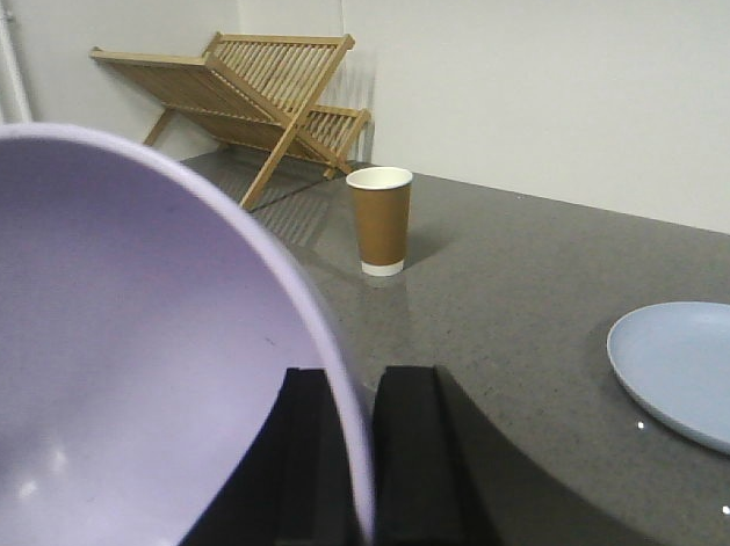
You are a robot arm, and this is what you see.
The spot at <469, 26> appears at a camera distance of 39.9 inches.
By my estimate, the spot at <631, 65> is 34.0 inches from the camera.
Measured from the camera, the spot at <326, 30> is 48.6 inches away.
Taking depth into account, the spot at <631, 65> and the spot at <462, 315> are 19.5 inches apart.
Along the depth axis, the spot at <563, 160> lies beyond the spot at <384, 438> by 35.2 inches.
